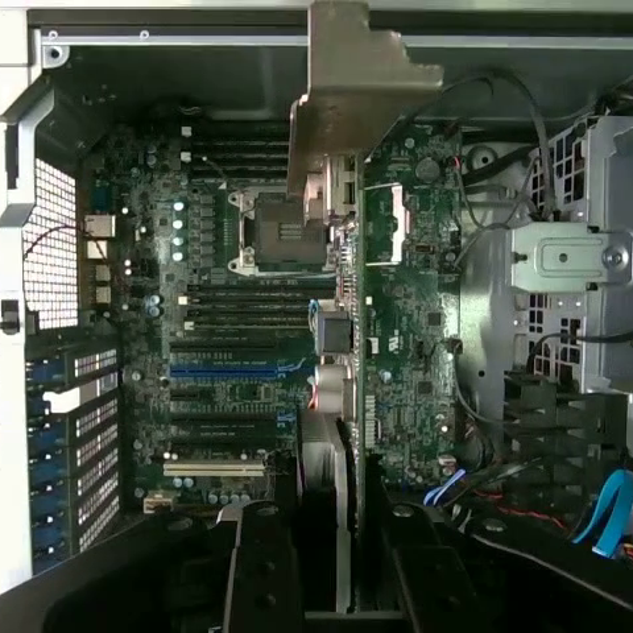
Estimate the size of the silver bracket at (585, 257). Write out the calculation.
Real size ≈ 8.5 cm
Opposite edges: (512, 257), (632, 257)
Apparent size = 632 - 512 = 120 px
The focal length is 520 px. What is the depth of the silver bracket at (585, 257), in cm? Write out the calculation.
Distance = focal length × real size / apparent size = 520 × 8.5 / 120 = 36.8 cm
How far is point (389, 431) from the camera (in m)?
0.441
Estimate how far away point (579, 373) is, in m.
0.367
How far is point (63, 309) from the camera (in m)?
0.372
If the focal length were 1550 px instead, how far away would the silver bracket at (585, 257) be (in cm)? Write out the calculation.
Distance = focal length × real size / apparent size = 1550 × 8.5 / 120 = 109.8 cm
